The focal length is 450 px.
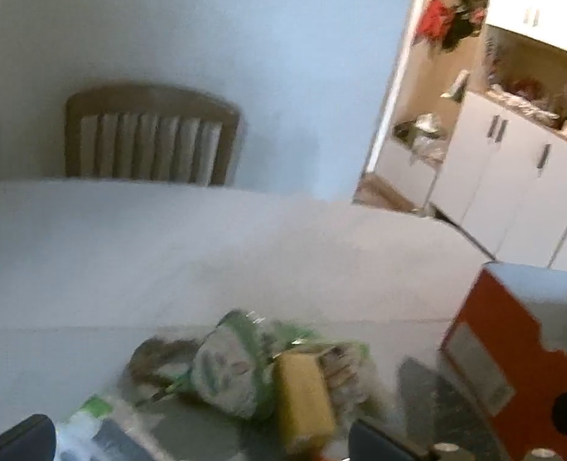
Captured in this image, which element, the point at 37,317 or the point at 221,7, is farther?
the point at 221,7

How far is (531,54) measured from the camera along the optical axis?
2.267 meters

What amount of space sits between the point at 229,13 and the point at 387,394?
3.453ft

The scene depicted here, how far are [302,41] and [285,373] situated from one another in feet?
3.662

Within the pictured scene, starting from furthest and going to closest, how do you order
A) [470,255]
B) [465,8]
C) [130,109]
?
[465,8], [130,109], [470,255]

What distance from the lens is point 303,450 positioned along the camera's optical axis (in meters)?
0.273

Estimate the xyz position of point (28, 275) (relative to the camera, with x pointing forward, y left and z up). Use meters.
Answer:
(0.360, 0.228, -0.034)

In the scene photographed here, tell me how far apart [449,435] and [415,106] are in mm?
2940

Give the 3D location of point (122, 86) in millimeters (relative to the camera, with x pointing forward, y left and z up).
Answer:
(1000, 366, 358)

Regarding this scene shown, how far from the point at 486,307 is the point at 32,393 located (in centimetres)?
38.5

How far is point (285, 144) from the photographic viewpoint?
1.359 meters

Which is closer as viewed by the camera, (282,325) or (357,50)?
(282,325)

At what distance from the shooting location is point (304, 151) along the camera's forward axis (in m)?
1.396

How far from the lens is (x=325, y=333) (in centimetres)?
40.5

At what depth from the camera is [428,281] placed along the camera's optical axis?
0.560 meters

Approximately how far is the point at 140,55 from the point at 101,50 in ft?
0.332

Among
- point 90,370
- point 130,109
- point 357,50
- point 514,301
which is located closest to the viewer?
point 90,370

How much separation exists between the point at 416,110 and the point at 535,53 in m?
0.970

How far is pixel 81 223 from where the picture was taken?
458mm

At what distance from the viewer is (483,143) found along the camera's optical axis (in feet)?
7.675

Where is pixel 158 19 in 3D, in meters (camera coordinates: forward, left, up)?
(1.036, 0.289, 0.553)

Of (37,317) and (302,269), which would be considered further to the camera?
(302,269)

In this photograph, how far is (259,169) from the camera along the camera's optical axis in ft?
4.496
